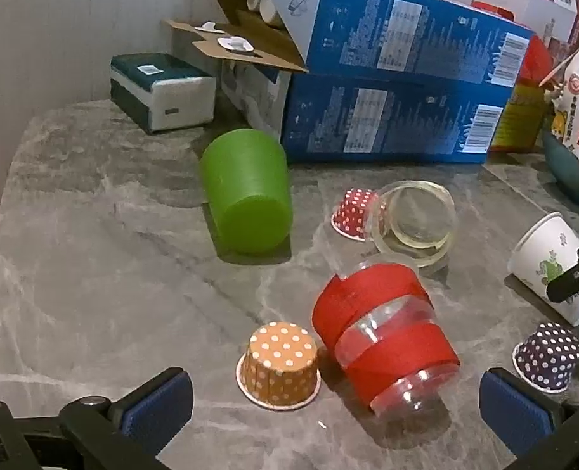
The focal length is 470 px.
How far away from the viewer does point <323, 388> sit, in cm?
Answer: 26.3 centimeters
How far away from the viewer does point <501, 128> sit, in cm?
Answer: 63.2 centimeters
How far away from the viewer does point <326, 192> sit, in cm?
Answer: 46.3 centimeters
How far away from the viewer does point <265, 148> sit, in cm?
Answer: 36.7 centimeters
